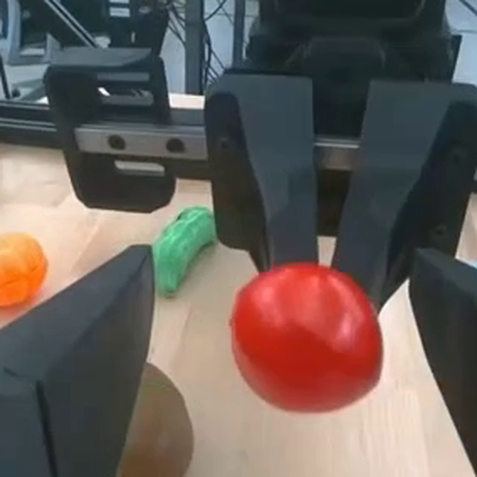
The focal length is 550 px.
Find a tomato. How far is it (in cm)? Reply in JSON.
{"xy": [304, 318], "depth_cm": 8.9}
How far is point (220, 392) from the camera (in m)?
0.303
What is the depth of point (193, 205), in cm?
47.7
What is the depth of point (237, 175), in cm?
16.2
